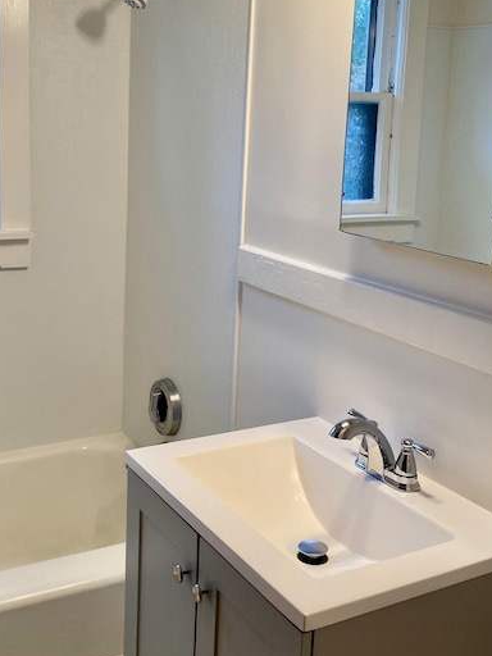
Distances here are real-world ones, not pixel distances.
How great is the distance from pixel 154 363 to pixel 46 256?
48 centimetres

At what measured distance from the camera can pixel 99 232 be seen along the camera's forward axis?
2.75m

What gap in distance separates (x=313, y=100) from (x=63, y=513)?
63.9 inches

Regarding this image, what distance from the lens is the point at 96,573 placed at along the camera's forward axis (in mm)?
2103

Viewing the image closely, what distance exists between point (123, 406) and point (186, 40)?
1.27m

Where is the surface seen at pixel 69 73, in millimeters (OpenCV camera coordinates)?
(-549, -792, 2566)

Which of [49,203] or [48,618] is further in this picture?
[49,203]

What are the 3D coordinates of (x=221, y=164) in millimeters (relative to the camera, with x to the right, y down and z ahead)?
(-66, -431, 2200)

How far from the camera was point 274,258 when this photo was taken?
6.50 feet

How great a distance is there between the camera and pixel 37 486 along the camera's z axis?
275cm

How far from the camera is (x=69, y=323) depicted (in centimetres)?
277

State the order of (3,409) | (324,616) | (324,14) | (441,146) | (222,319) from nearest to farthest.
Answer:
1. (324,616)
2. (441,146)
3. (324,14)
4. (222,319)
5. (3,409)

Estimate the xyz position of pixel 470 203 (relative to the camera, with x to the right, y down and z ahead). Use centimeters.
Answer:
(37, -21, 140)

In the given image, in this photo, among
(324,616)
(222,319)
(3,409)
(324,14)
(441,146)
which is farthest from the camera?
(3,409)

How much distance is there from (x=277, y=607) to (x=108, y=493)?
1651mm

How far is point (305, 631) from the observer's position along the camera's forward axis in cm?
119

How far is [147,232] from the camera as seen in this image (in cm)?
265

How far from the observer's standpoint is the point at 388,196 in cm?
160

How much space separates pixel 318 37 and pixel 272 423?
91cm

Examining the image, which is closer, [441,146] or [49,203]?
[441,146]

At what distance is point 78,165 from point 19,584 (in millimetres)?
1284

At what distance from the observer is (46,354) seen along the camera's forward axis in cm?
276

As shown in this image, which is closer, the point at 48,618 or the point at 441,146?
the point at 441,146
